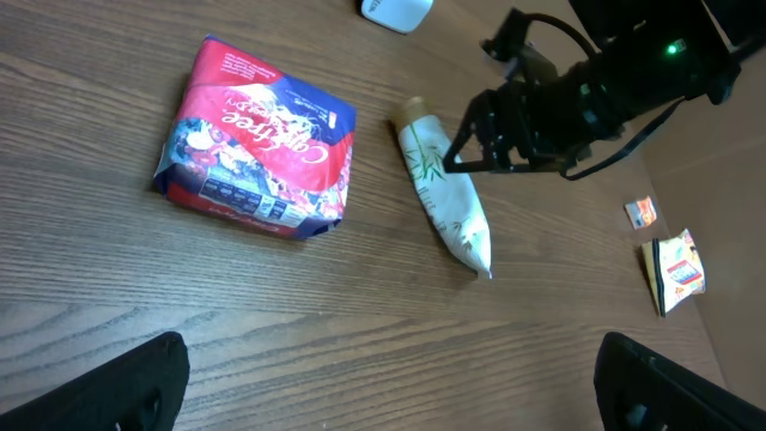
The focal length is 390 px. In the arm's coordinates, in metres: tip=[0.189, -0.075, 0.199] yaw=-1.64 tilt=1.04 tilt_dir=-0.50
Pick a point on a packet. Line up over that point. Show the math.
Packet: pixel (254, 167)
Spot straight below the gripper: (188, 380)
Gap right in the picture ≈ 0.003 m
Gap up in the picture ≈ 0.138 m
Picture right, in the arm's axes = (cos(yaw), sin(yaw)) = (cos(-1.64), sin(-1.64)) = (-0.069, -0.998)
Picture up, in the arm's axes = (-sin(yaw), cos(yaw)) = (0.998, -0.069)
Move = gap right * picture right + gap up * picture up = 0.003 * (-0.069, -0.998) + 0.138 * (0.998, -0.069) = (0.138, -0.013) m
Target = tip + move = (0.189, -0.075) + (0.138, -0.013) = (0.327, -0.088) m
Distance to move = sqrt(0.138^2 + (-0.013)^2) = 0.139 m
Lined up to begin with (within 0.02 m)? 0.139 >= 0.02, so no
